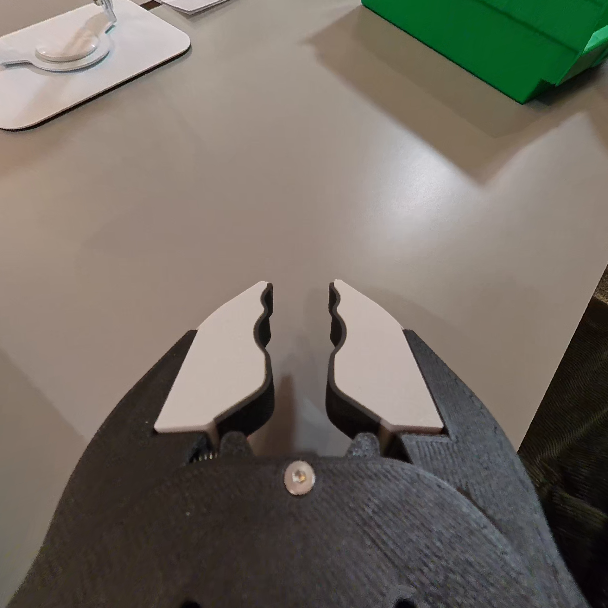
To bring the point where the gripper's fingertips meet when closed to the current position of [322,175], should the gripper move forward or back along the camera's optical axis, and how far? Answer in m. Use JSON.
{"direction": "forward", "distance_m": 0.086}

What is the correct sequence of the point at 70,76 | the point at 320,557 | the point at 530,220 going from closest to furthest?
the point at 320,557 → the point at 530,220 → the point at 70,76

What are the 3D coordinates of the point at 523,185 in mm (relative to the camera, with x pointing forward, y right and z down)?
(230, 198, -107)

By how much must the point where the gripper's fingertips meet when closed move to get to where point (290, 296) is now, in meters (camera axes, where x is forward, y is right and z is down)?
(0.041, -0.008, 0.004)

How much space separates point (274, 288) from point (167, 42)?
0.345 metres

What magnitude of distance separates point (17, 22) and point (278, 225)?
0.448 metres

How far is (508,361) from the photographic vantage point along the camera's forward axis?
16.9 cm

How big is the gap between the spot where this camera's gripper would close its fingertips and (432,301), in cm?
10.3

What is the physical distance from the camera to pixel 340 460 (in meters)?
0.053

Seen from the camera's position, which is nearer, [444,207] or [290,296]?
[290,296]

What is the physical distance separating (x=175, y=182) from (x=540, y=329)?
0.307 m

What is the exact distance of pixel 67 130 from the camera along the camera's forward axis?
24.5cm

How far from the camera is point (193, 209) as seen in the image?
0.213 metres

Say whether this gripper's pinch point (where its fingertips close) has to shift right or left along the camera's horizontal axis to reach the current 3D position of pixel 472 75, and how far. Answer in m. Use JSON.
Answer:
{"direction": "right", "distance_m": 0.195}

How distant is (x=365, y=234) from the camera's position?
0.207m

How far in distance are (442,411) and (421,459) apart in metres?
0.015

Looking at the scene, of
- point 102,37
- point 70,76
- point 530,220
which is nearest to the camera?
point 530,220

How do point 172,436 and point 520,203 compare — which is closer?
point 172,436

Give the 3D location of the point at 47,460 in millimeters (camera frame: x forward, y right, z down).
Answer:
(143, -144, 88)

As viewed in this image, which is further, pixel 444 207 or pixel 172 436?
pixel 444 207

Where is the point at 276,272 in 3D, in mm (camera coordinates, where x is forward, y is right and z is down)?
(192, -21, -24)

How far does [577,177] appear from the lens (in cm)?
23.4

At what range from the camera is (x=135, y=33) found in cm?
30.4

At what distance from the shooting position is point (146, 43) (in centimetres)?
29.8

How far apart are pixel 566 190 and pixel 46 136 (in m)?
0.482

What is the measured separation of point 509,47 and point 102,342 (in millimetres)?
444

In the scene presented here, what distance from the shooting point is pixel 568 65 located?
22.8 cm
